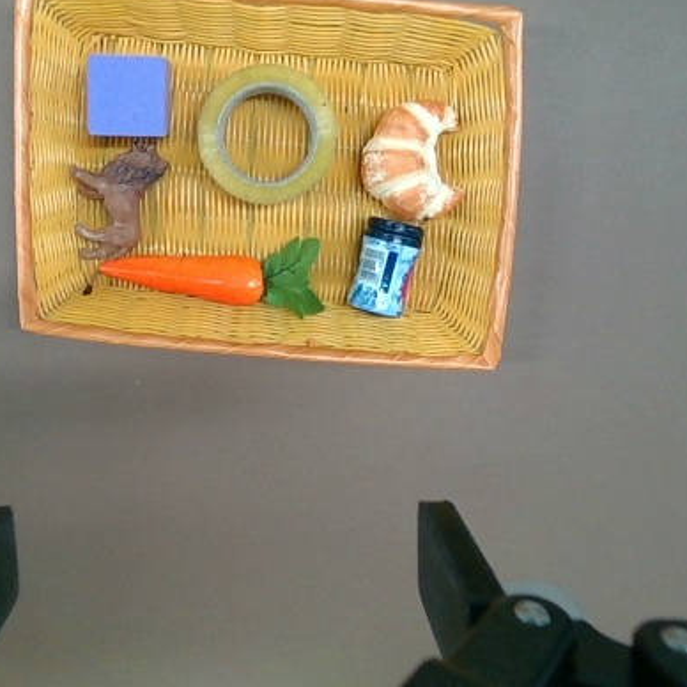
Q: To switch this shot from landscape to portrait, suppose you rotate it a quarter turn to the left, counterclockwise. Would the tape near <257, 80> then sit above or below the croissant near <399, 156>?
A: Below
Q: If the tape near <257, 80> were moved slightly rightward in the frame, would it get farther from the croissant near <399, 156> in the image?
A: No
